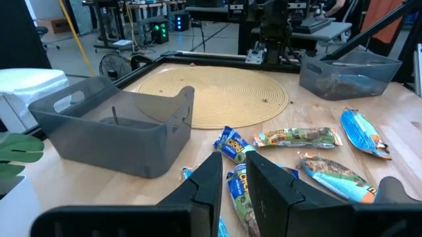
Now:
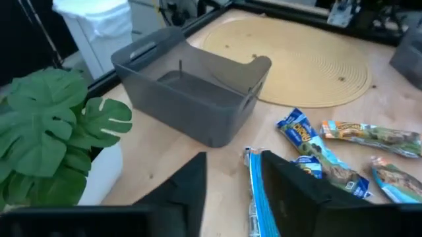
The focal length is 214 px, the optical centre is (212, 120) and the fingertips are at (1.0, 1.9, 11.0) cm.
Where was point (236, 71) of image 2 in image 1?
[166, 105]
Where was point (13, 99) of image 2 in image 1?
out of view
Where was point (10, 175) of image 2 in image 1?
out of view
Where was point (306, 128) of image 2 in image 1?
[237, 140]
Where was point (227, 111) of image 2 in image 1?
[154, 132]
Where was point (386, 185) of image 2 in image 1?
[315, 174]
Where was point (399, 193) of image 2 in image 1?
[326, 176]
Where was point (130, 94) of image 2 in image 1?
[57, 147]
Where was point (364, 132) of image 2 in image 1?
[288, 135]
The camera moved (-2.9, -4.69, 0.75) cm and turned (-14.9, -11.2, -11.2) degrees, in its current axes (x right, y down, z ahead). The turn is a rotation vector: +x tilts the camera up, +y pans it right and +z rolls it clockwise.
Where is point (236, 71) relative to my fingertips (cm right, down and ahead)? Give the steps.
Same point in image 1: (166, 105)
Lens distortion: small
Without the rotation = (166, 105) rotated by (14.9, 11.2, 11.2) degrees = (217, 43)
Shift in y = 43 - 71 = -28 px
Pixels from centre = 43 - 120 = -77 px
Depth = (focal length * move down - pixels from centre * move ahead) / shift = (214 * (-4.69) - (-77) * 0.75) / (-28) = (-1003.66 - (-57.75)) / (-28) = -945.91 / (-28) = 33.8 cm
Right of the camera = (x - centre x) * depth / focal length = (236 - 212) * 33.8 / 214 = 3.8 cm
Down from the camera = (y - centre y) * depth / focal length = (71 - 120) * 33.8 / 214 = -7.7 cm
From the fingertips = (right, down, depth) - fingertips = (3.8, -7.7, 33.8) - (1.0, 1.9, 11.0) = (2.8, -9.6, 22.8) cm
Between the fingers? no
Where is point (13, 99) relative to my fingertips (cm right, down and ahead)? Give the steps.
Same point in image 1: out of view, so can't triangulate
Depth by eye: about 14.5 cm
Right of the camera: about -13.7 cm
Down from the camera: about -1.5 cm
From the fingertips = (right, down, depth) - fingertips = (-13.7, -1.5, 14.5) - (1.0, 1.9, 11.0) = (-14.7, -3.4, 3.5) cm
Between the fingers? no
